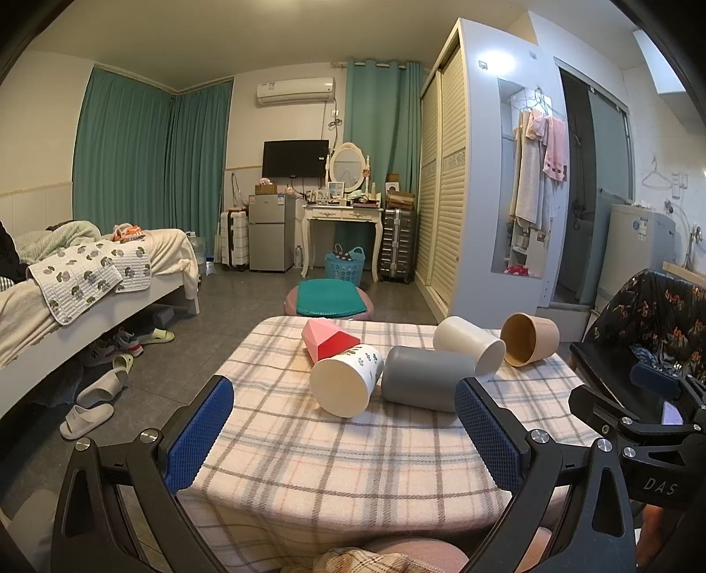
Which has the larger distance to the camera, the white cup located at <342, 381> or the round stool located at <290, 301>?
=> The round stool.
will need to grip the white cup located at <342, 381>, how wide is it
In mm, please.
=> 83 millimetres.
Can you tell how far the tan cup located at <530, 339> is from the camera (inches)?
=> 15.9 inches.
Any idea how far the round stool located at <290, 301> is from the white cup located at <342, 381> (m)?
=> 0.502 metres.
